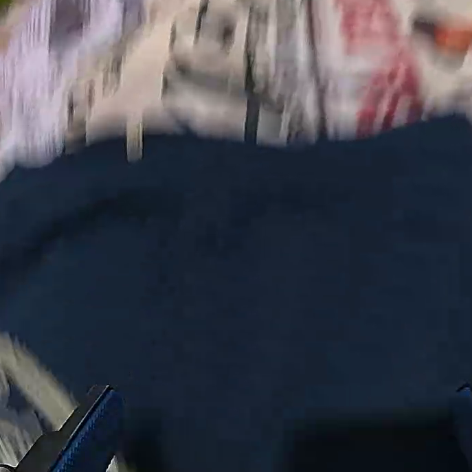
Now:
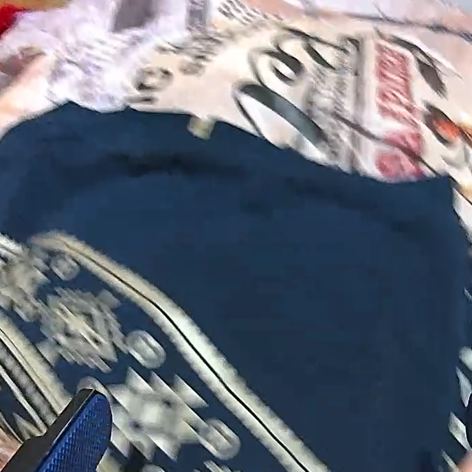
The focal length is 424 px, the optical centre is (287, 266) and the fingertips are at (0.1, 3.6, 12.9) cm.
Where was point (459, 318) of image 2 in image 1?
out of view
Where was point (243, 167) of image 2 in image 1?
[189, 189]
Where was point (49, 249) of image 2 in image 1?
out of view
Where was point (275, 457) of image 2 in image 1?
out of view
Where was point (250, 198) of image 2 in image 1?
[205, 229]
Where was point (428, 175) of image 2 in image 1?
[433, 115]
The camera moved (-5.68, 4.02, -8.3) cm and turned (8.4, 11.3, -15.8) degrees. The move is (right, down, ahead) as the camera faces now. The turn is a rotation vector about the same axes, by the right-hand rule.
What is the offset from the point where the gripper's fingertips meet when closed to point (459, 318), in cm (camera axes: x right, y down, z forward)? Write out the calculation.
Match in image 1: out of view, so can't triangulate
Estimated depth ≈ 21.6 cm
Right of the camera ≈ 9.3 cm
Down from the camera ≈ 2.8 cm
Offset = (right, down, depth) - fingertips = (9.3, 2.8, 21.6) - (0.1, 3.6, 12.9) = (9.2, -0.8, 8.7) cm
If I closed now, would that point be between the fingertips? no
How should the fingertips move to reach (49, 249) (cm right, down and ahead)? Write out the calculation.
Match in image 1: out of view, so can't triangulate
Estimated depth ≈ 20.9 cm
Right of the camera ≈ -13.3 cm
Down from the camera ≈ -1.0 cm
Offset = (right, down, depth) - fingertips = (-13.3, -1.0, 20.9) - (0.1, 3.6, 12.9) = (-13.4, -4.6, 8.0) cm
If I closed now, would that point be between the fingertips? no
